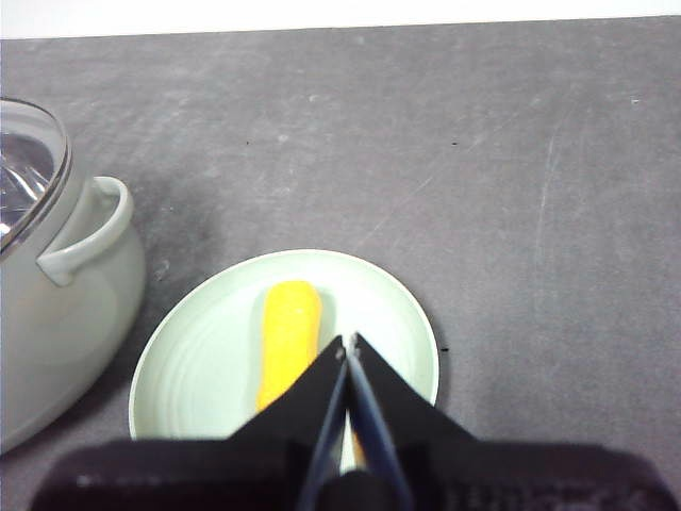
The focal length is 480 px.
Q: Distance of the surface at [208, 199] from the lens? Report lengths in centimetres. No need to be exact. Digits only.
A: 48
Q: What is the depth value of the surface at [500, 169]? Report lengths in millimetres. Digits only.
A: 462
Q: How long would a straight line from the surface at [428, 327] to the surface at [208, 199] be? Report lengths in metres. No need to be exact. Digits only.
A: 0.27
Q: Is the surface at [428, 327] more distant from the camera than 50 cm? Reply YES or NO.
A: NO
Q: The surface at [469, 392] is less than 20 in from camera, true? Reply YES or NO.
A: YES
